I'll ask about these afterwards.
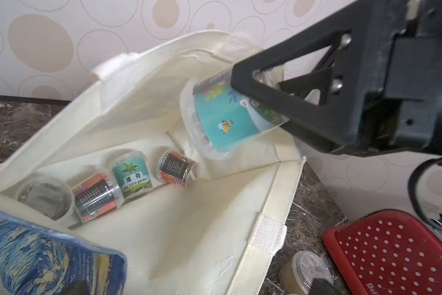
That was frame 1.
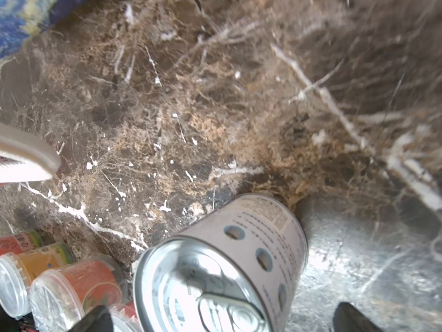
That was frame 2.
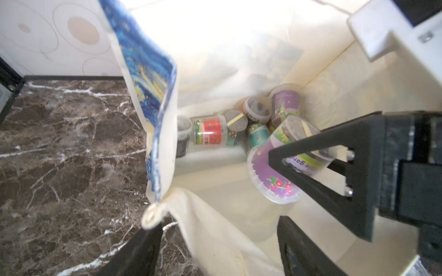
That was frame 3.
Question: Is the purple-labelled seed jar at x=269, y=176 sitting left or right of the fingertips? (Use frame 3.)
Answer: right

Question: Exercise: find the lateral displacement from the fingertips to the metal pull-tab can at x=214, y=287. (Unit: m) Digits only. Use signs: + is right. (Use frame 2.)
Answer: -0.004

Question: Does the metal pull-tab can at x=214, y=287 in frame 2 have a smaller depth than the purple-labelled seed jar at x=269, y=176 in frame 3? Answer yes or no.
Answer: yes

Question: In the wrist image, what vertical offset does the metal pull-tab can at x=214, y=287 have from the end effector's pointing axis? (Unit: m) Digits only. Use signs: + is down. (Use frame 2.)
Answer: -0.009

